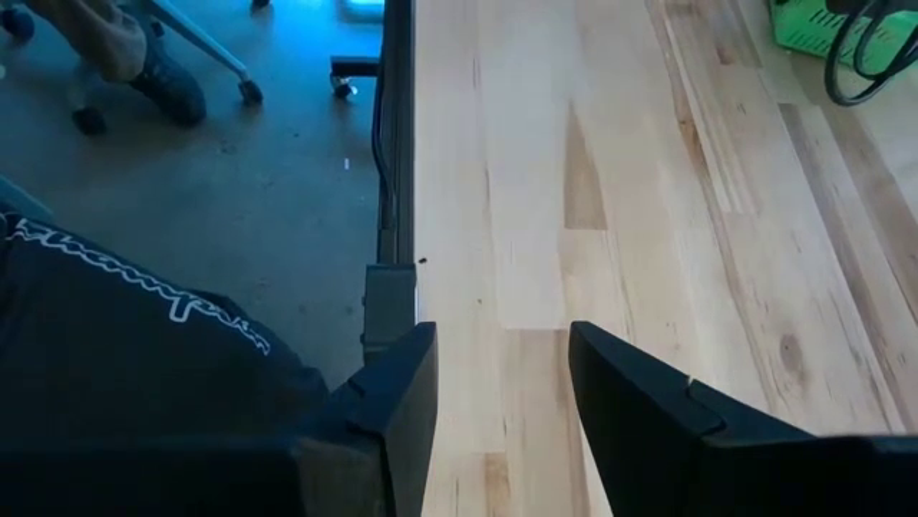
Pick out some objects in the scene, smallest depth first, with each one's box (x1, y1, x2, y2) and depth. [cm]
1. black cable: [372, 42, 396, 228]; 31.1 cm
2. black shoe: [129, 14, 207, 126]; 105.3 cm

